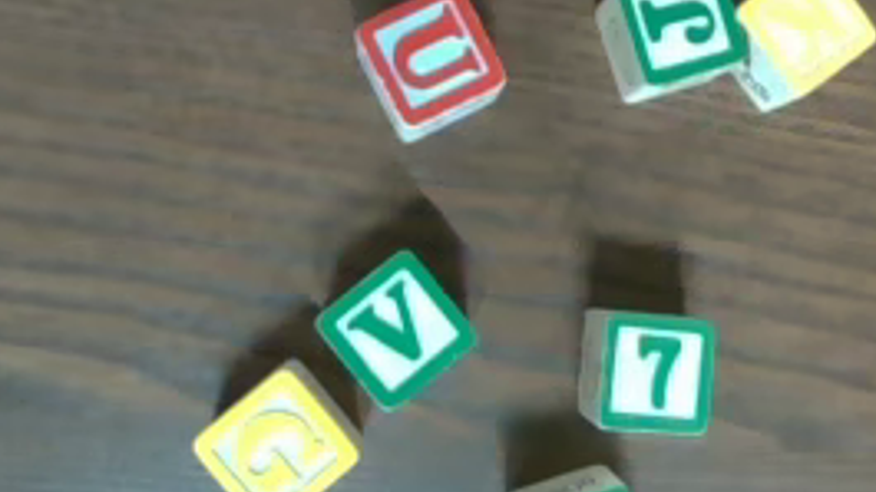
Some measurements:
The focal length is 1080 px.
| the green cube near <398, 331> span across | 30 mm |
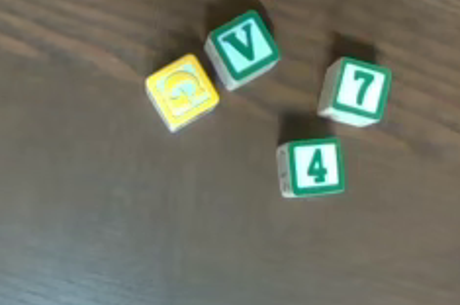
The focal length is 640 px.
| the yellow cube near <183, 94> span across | 33 mm |
